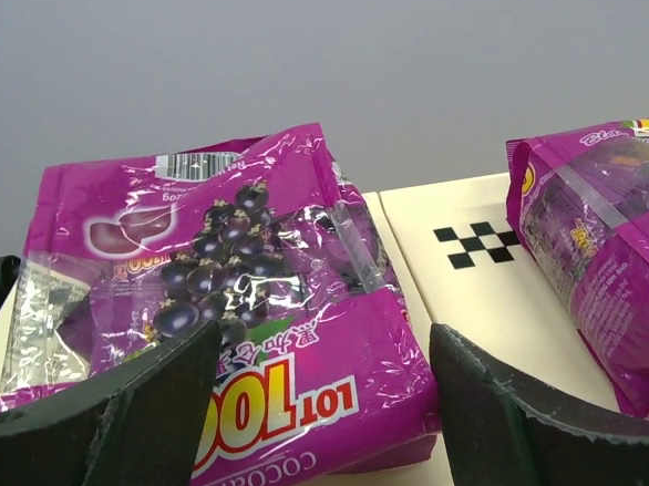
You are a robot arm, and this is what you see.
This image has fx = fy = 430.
Query: How far do I shift left or right to line up with the large purple candy bag at x=261, y=324?
Result: Left 0.021m
Query: What depth does the camera see the large purple candy bag at x=261, y=324 at?
Result: 0.146m
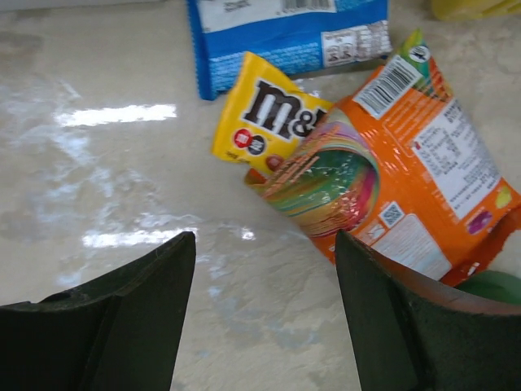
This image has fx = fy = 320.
Query: How far do I shift left or right to line up with the orange bag at x=391, y=179?
Result: Right 0.068m
Query: What depth does the camera see the orange bag at x=391, y=179 at?
Result: 0.171m
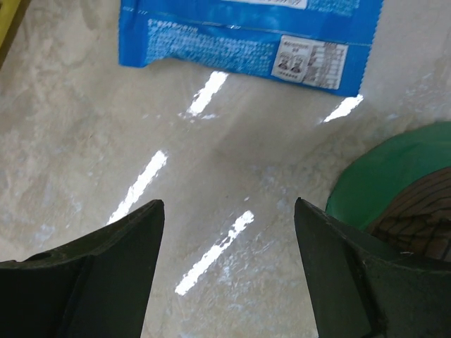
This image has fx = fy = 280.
Query: How far do I shift left or right to line up with the blue bag at x=246, y=32?
Result: Right 0.009m
Query: What depth does the camera see the blue bag at x=246, y=32 at?
Result: 0.143m
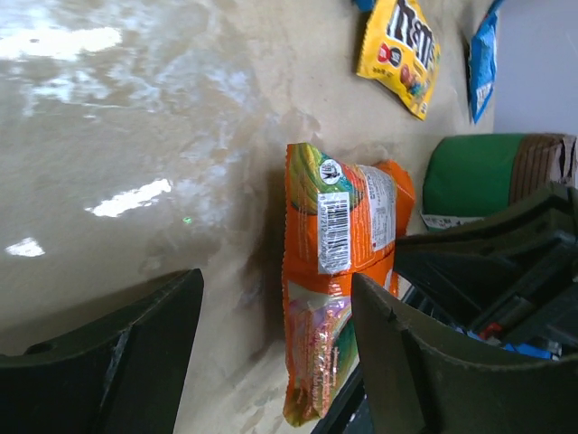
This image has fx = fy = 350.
Query: How far do I shift left or right to line up with the orange bag at x=339, y=272?
Result: Right 0.028m
Query: What depth does the camera see the orange bag at x=339, y=272 at?
Result: 0.158m
